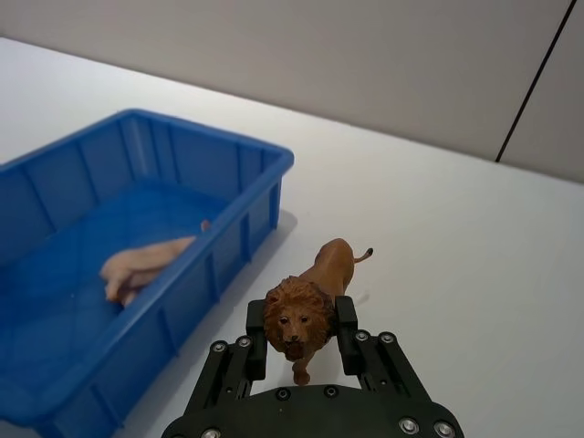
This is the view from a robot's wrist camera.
Question: Camera-to-point at (97,188) range?
Answer: 12.8 inches.

Question: distance from camera to the point at (183,52)?
Answer: 22.4 inches.

Question: Depth estimate for the point at (468,350), please.
Answer: 9.8 inches.

Question: please estimate depth for the point at (57,353)
Answer: 8.8 inches.

Question: Judge whether the point at (344,69) lies more than 25 inches away from the camera.
Answer: Nope.

Question: Does the point at (68,235) fall at a range of less than 7 inches from the camera?
Answer: Nope.

Question: What depth would a depth sensor at the camera report for the point at (282,172)?
Answer: 11.1 inches.

